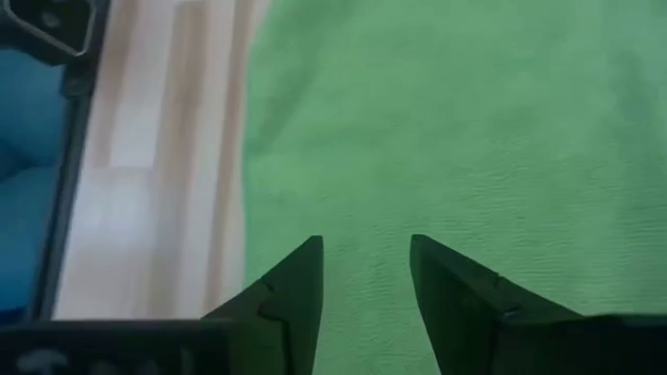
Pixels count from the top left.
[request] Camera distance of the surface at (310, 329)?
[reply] 78 millimeters
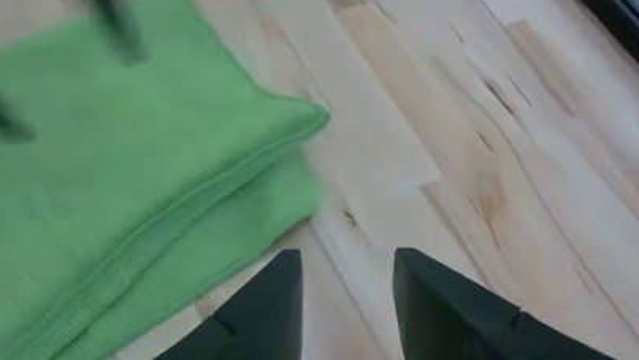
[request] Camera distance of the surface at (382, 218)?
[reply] 314 millimeters
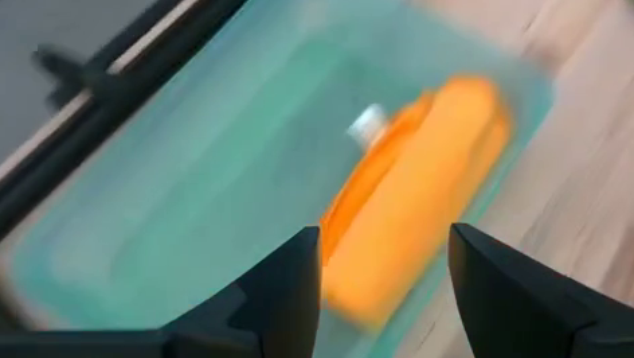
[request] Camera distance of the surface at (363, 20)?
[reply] 329 millimeters
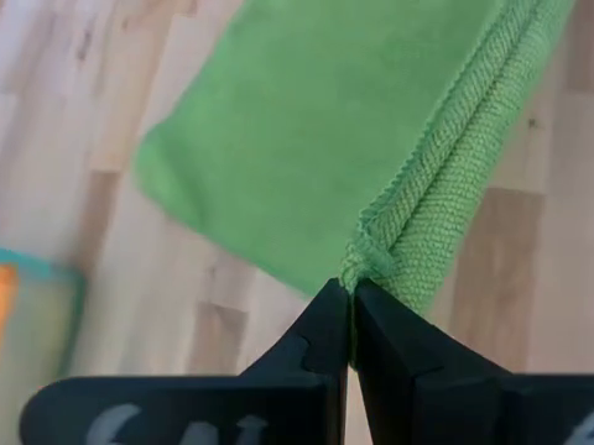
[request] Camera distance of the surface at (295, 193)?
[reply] 286 millimeters
